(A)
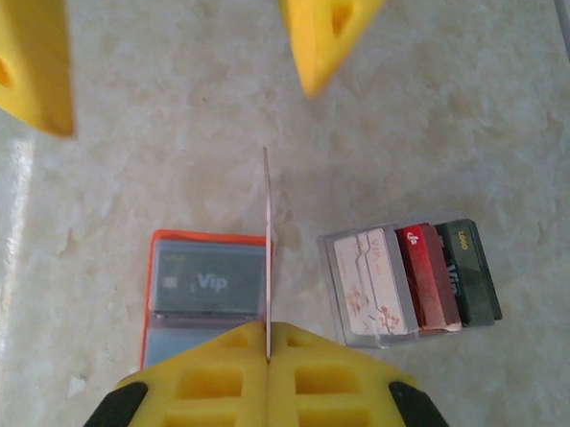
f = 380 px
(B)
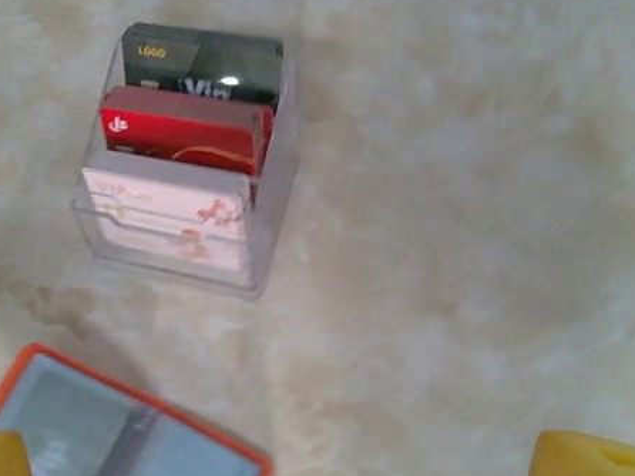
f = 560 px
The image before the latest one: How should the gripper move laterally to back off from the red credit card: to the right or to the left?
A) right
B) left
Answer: B
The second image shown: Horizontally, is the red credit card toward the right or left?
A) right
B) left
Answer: B
